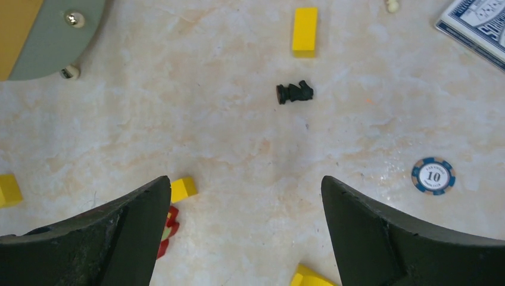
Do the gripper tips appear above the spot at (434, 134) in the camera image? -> No.
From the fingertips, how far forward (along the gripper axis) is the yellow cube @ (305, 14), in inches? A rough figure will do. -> Approximately 9 inches.
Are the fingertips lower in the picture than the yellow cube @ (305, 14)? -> Yes.
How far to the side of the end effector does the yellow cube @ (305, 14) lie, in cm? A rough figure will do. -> 6 centimetres right.
